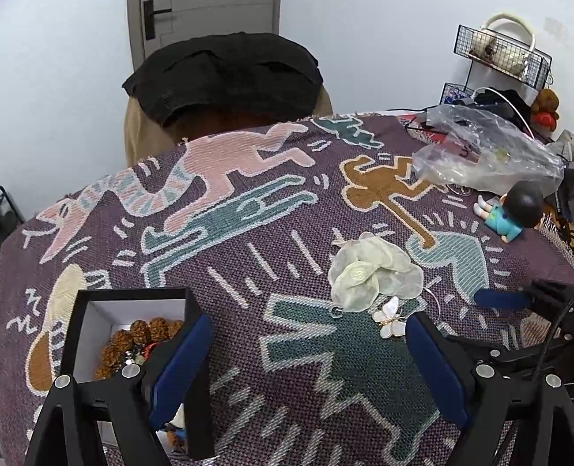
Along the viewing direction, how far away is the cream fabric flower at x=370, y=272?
Maybe 24.2 centimeters.

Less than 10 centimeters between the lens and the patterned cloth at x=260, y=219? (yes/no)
No

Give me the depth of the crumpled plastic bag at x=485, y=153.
About 30.7 centimeters.

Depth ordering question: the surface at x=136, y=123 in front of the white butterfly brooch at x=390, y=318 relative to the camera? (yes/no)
No

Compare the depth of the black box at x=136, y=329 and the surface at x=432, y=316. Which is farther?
The surface at x=432, y=316 is the farther one.

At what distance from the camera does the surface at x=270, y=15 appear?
The surface at x=270, y=15 sits about 126.9 centimeters away.

